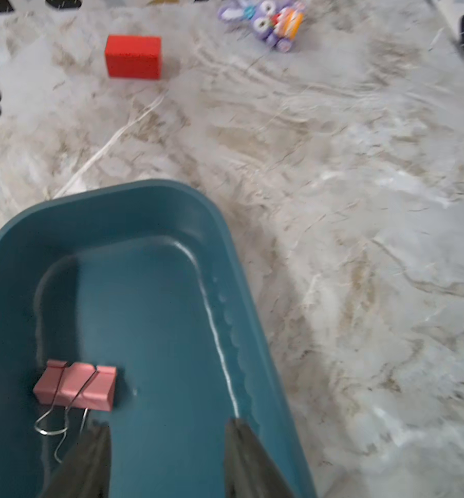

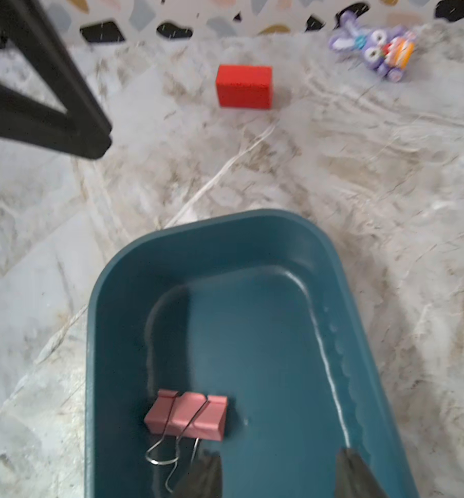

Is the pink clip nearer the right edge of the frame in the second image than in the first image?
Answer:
yes
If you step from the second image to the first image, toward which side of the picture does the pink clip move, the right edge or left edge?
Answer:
left edge
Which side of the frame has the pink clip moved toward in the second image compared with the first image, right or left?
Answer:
right
